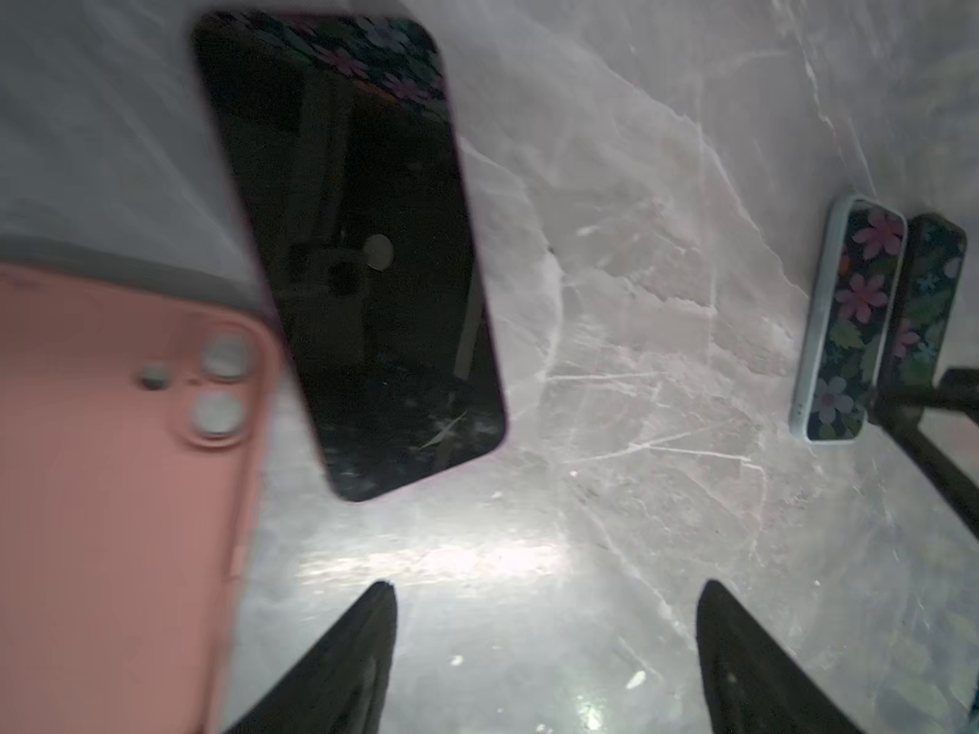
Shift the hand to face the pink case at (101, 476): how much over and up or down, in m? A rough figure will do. left by 0.13 meters, up by 0.01 meters
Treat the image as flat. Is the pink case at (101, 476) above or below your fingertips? above
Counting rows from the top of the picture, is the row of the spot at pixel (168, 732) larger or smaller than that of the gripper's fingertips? larger
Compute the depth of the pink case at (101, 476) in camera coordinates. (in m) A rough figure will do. approximately 0.12 meters
